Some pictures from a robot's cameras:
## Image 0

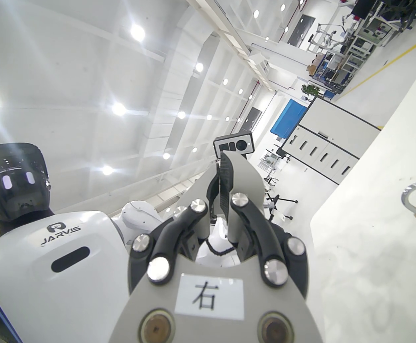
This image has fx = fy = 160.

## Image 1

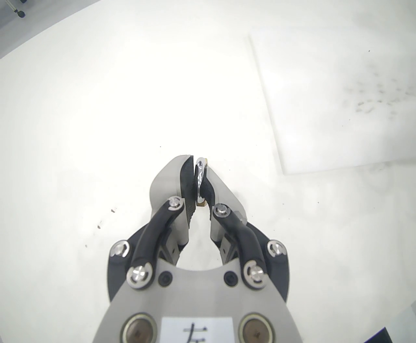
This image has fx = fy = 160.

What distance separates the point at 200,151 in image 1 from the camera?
Around 18 centimetres.
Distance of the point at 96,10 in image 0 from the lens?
Around 199 centimetres.
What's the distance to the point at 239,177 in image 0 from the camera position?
Around 11 centimetres.
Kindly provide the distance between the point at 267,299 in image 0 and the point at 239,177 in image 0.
Around 7 centimetres.
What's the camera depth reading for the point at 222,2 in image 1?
Around 21 centimetres.
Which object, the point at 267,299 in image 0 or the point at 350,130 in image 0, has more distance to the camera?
The point at 350,130 in image 0.
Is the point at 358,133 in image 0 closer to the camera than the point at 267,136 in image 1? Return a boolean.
False
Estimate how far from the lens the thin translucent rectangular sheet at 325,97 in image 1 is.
Around 18 centimetres.
